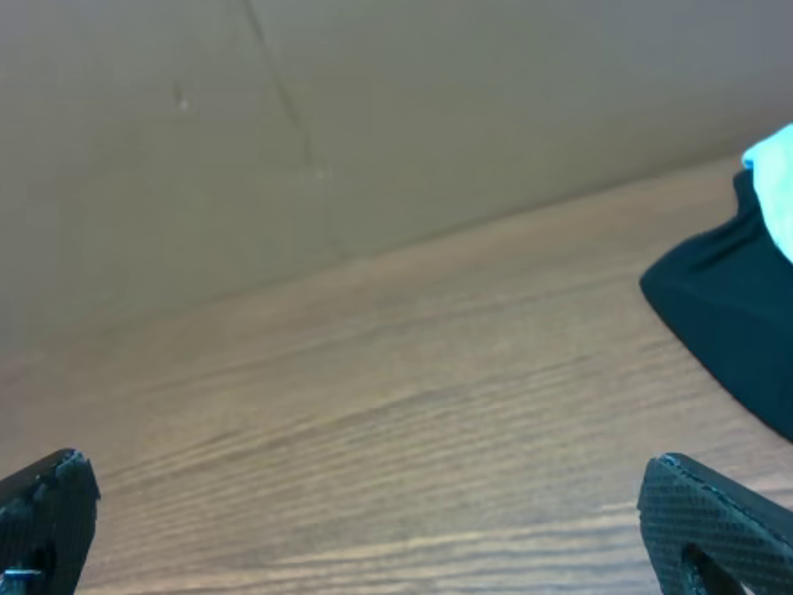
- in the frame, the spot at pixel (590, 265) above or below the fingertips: above
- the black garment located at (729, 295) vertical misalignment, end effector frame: 10.0 centimeters down
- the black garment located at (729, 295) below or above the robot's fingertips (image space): above
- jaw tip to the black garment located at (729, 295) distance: 36.4 centimeters
